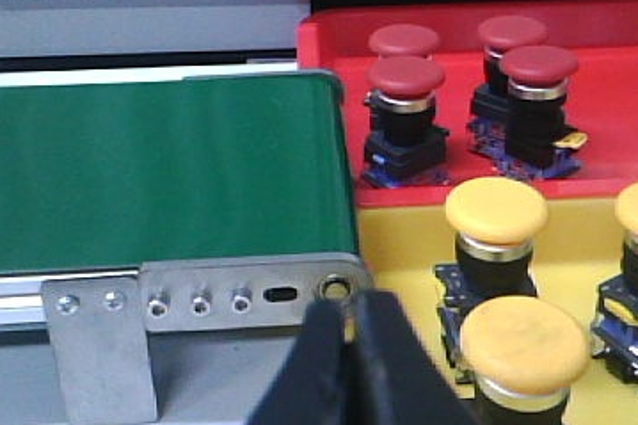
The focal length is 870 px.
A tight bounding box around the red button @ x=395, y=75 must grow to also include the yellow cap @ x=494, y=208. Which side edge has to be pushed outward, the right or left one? Right.
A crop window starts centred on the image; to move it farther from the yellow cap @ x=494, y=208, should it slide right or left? Left.
